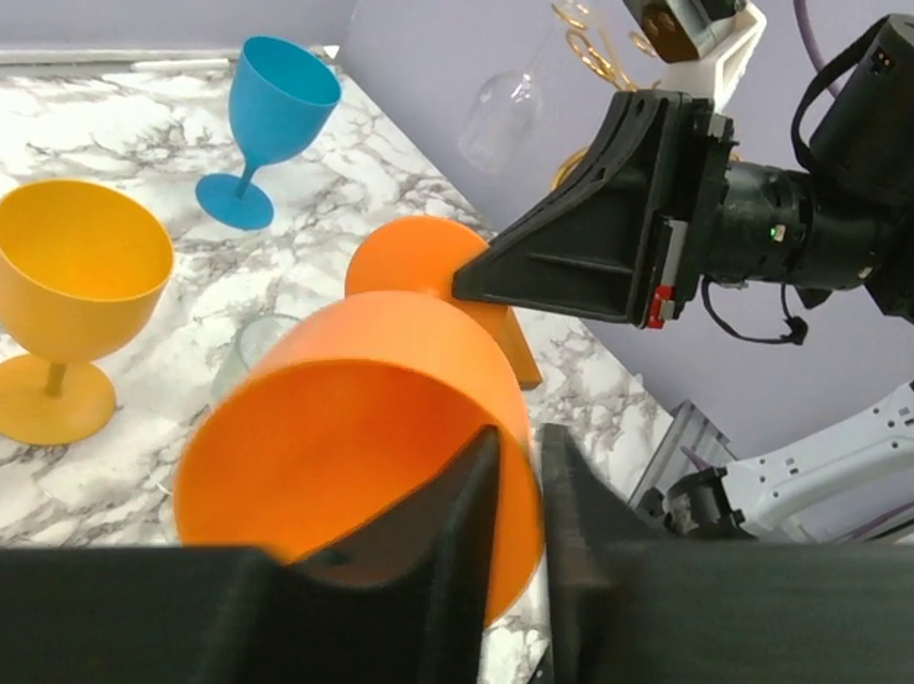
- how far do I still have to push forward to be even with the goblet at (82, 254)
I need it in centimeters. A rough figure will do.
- about 20 centimeters
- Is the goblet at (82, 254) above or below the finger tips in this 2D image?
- above
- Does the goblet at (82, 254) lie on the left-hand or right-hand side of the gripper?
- left
